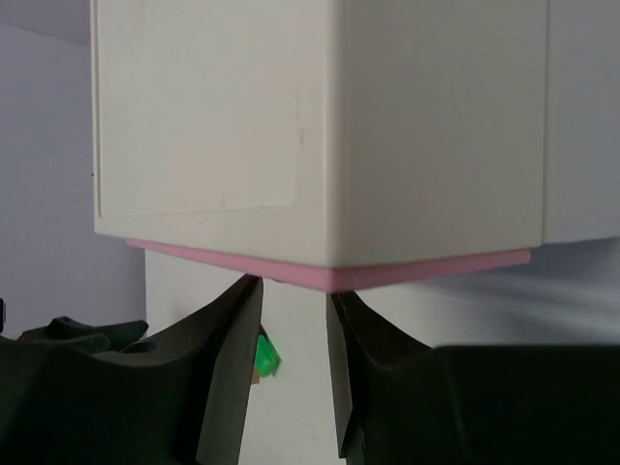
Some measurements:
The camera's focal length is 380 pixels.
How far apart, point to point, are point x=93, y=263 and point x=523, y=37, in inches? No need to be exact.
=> 32 inches
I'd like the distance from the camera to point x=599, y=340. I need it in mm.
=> 163 millimetres
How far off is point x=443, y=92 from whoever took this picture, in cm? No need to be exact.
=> 7 centimetres
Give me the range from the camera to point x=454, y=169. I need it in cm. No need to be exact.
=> 8 centimetres
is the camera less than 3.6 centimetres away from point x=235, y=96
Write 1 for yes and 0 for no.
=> 0
